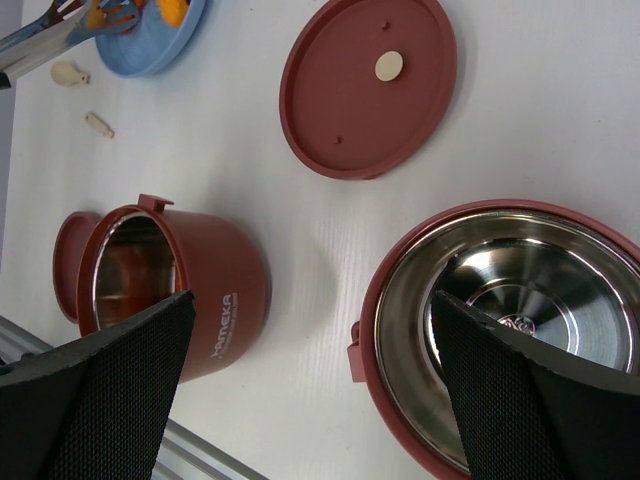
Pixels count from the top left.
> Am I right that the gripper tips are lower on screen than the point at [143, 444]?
no
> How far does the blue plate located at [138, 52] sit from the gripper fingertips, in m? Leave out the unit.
0.441
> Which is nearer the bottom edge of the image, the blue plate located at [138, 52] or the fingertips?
the fingertips
